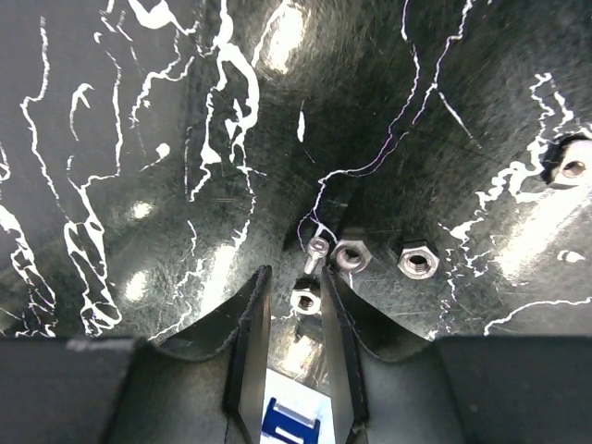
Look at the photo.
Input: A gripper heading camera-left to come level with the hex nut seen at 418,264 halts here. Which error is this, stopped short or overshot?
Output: overshot
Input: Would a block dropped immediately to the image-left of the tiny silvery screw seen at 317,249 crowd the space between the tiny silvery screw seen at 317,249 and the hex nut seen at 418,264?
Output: no
